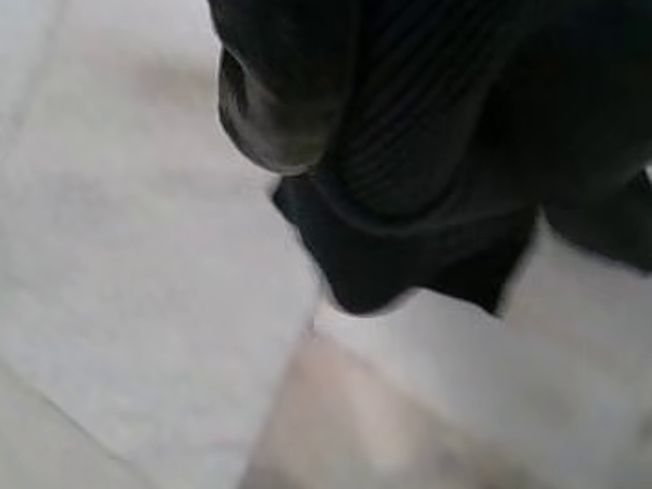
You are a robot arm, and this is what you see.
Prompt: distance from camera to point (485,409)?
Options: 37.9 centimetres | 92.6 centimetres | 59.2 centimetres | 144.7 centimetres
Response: 59.2 centimetres

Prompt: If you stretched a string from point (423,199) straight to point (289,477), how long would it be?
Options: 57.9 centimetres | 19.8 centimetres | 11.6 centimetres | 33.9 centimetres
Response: 57.9 centimetres

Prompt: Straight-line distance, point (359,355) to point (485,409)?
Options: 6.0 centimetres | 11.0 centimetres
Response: 11.0 centimetres

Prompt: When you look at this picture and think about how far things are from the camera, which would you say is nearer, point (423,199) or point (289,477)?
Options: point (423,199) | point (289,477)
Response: point (423,199)

